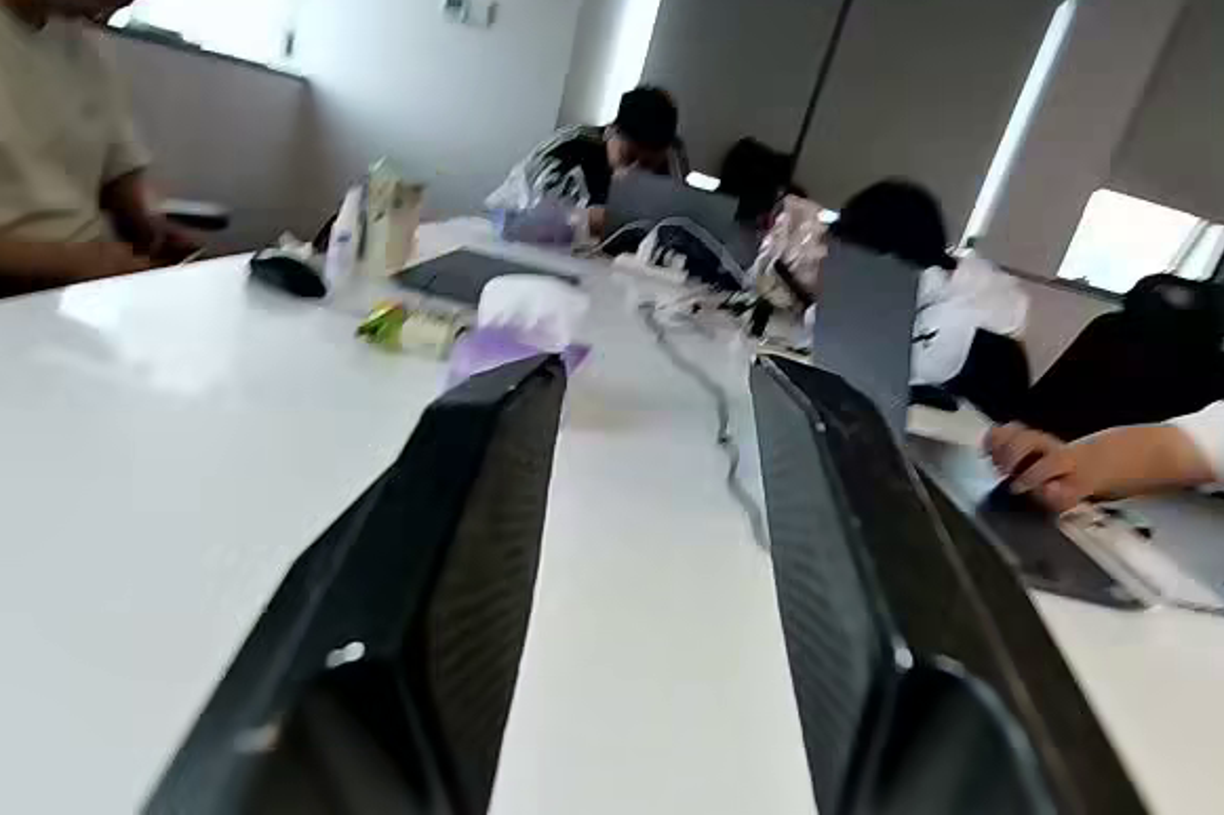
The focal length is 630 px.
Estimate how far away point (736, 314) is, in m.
1.14
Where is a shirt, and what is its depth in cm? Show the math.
Pixel: (66, 131)
Endpoints: (72, 24), (72, 241)
Span in pixels = 241 − 24 = 217 px
Actual span ≈ 32.8 cm
Depth = focal length × actual span / span in pixels = 630 × 32.8 / 217 = 95.2 cm
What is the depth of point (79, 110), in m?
0.96
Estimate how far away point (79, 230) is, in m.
0.98
